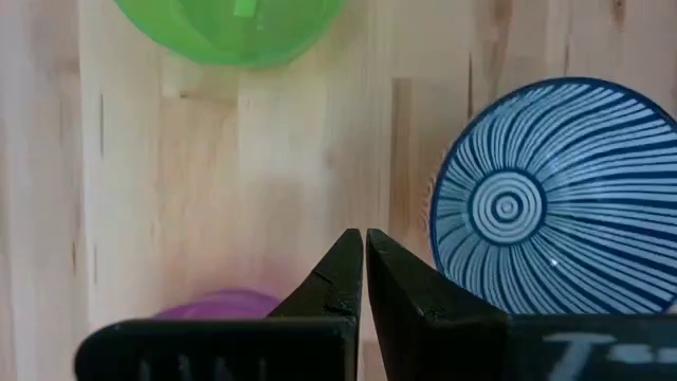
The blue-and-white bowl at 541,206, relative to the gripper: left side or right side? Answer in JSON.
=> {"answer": "right"}
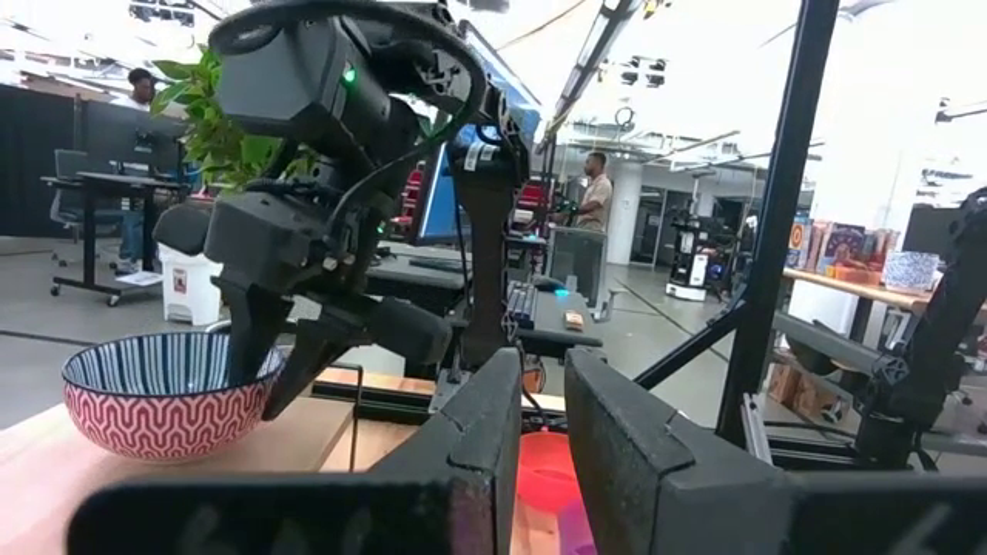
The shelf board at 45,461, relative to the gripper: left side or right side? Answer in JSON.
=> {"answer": "left"}
